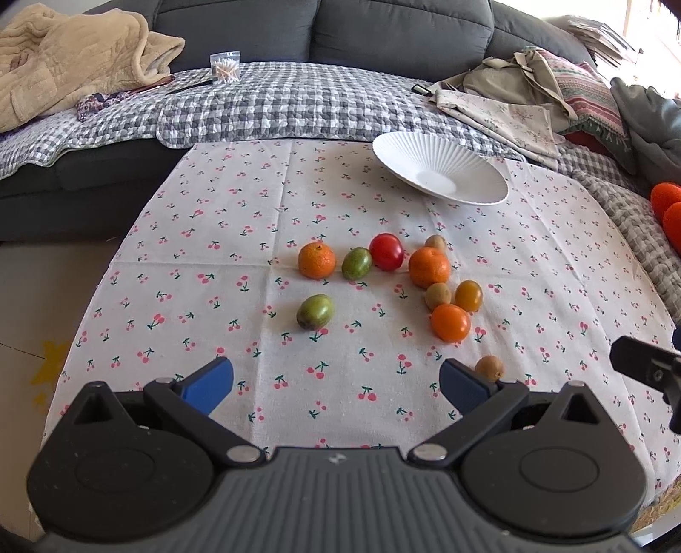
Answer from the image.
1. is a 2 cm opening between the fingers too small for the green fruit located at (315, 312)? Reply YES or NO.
YES
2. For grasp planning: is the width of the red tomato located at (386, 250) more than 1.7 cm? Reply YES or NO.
YES
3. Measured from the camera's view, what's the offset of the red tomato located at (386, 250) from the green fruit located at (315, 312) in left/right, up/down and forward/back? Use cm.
Right by 6.8 cm, up by 5.8 cm and forward by 5.3 cm
